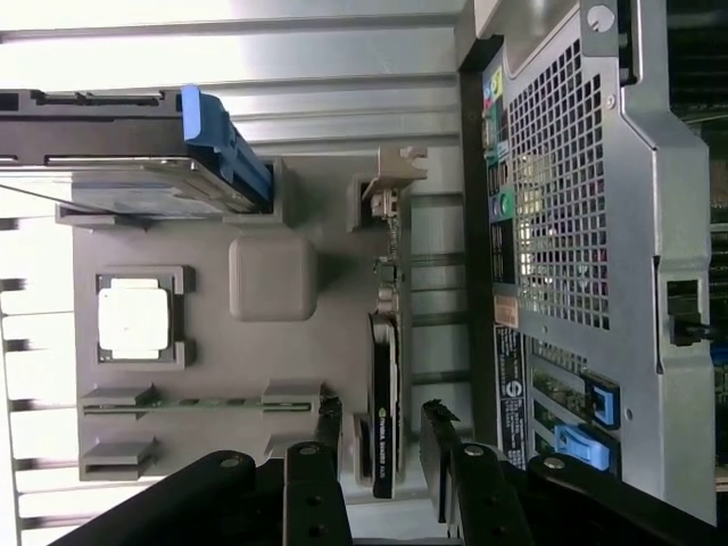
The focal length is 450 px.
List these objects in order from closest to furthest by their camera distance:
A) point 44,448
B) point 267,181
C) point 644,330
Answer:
point 644,330, point 267,181, point 44,448

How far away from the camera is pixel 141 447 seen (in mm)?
281

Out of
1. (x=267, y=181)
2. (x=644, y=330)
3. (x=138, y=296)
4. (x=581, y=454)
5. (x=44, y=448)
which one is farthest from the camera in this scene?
(x=44, y=448)

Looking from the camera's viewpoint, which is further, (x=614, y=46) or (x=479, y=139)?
(x=479, y=139)

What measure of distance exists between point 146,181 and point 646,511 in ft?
0.581

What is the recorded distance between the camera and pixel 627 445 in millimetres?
150

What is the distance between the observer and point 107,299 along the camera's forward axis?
27.2cm

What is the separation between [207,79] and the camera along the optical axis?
11.54 inches

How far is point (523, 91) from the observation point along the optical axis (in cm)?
22.2

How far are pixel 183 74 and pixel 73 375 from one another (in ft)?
0.697

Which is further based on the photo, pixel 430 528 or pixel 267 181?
pixel 430 528

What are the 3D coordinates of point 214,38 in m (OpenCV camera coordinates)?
(-0.098, -0.158, 0.292)

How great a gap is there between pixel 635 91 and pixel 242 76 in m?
0.236

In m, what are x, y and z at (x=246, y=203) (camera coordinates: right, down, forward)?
(-0.059, -0.038, 0.225)

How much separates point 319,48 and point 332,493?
286 millimetres

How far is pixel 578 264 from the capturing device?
7.03 inches

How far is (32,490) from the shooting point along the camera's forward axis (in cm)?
29.8

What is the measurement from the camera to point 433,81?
297mm

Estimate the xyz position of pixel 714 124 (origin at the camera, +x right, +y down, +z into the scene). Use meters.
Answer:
(0.224, -0.098, 0.282)

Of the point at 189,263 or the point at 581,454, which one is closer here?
the point at 581,454

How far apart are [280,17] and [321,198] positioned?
12.3 cm

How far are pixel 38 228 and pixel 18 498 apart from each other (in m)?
0.182

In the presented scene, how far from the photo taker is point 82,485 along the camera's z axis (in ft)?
0.978
